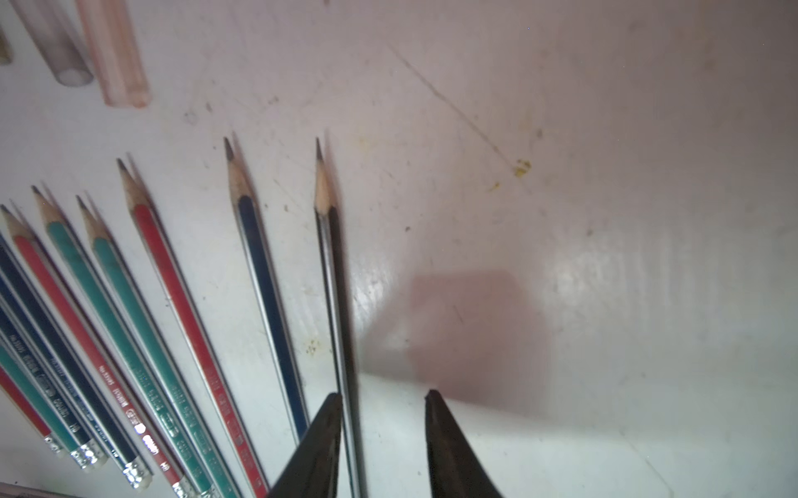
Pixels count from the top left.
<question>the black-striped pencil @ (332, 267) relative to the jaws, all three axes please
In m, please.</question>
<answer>0.02 meters to the left, then 0.04 meters up, then 0.02 meters forward</answer>
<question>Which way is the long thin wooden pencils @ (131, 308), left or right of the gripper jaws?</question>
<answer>Left</answer>
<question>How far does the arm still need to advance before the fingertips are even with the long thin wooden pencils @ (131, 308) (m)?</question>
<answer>~0.04 meters</answer>
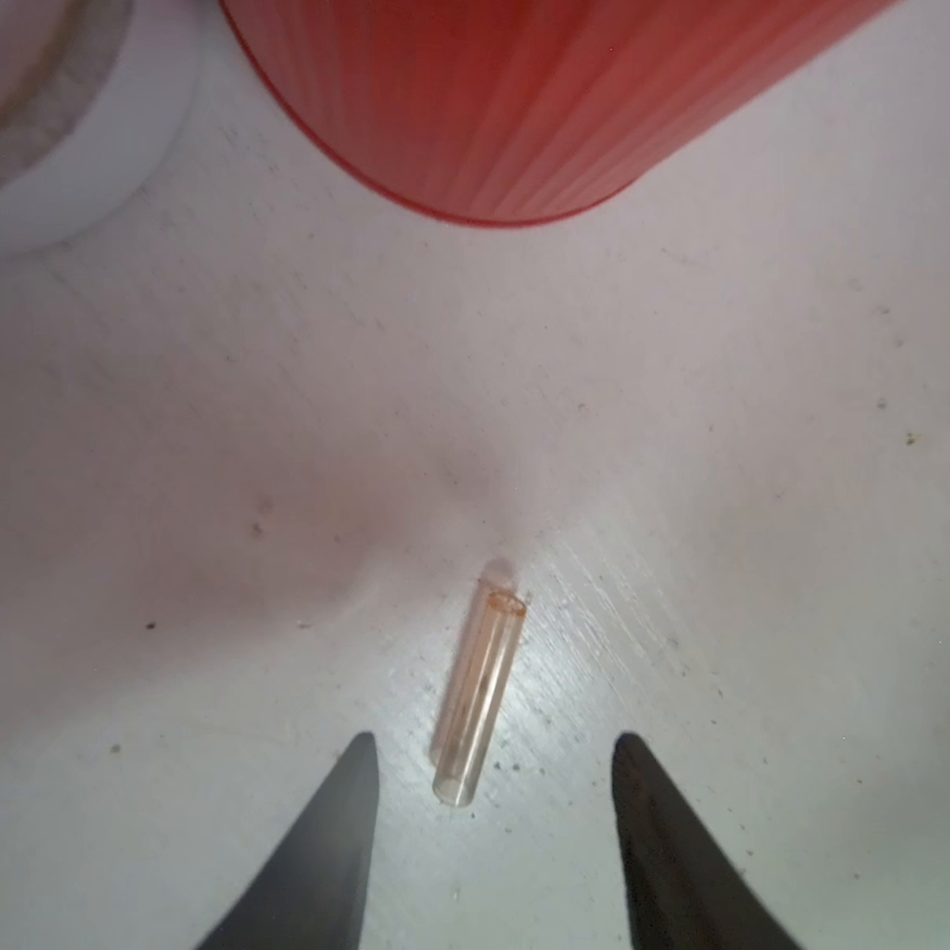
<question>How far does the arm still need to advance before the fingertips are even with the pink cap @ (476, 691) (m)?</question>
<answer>~0.03 meters</answer>
